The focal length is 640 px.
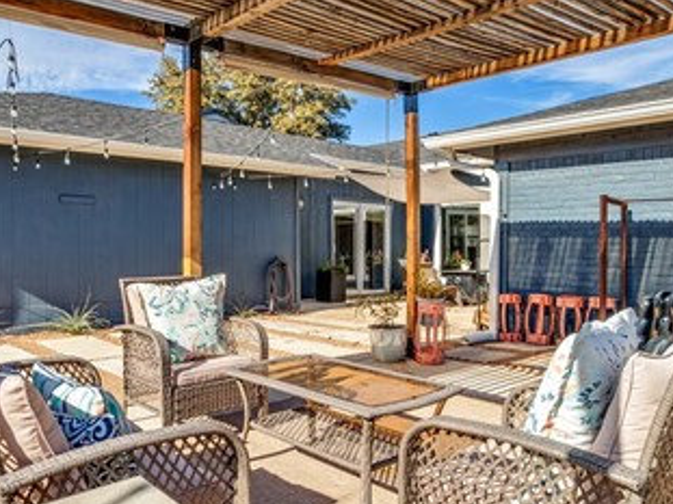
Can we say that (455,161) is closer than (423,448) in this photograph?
No

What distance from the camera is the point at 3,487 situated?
176 centimetres

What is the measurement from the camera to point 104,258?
33.5 feet

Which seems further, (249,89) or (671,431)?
(249,89)

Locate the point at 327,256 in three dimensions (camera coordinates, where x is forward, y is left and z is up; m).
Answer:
(14.90, 0.24, -0.10)

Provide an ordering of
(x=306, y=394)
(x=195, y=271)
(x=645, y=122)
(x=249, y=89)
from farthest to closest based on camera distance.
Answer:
(x=249, y=89), (x=645, y=122), (x=195, y=271), (x=306, y=394)

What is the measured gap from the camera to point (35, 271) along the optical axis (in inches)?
372

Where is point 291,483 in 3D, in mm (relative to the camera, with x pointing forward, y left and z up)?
(3710, 273, -1345)

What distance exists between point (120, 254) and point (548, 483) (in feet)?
30.7

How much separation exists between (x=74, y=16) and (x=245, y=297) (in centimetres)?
778

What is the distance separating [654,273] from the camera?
8.42m

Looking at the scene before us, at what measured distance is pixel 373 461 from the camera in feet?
10.4

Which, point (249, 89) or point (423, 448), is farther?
point (249, 89)

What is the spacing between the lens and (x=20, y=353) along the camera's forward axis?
770 centimetres

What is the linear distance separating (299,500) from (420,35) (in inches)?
156

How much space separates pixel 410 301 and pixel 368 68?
8.65 feet

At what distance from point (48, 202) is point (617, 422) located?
30.3ft

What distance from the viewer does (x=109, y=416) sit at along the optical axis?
235 cm

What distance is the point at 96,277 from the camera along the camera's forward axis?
33.2 ft

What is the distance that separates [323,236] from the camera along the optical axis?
14.8 meters

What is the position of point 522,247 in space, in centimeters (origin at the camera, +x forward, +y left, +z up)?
(955, -271, 7)

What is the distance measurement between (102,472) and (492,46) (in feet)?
17.8

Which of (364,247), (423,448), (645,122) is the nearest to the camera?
(423,448)
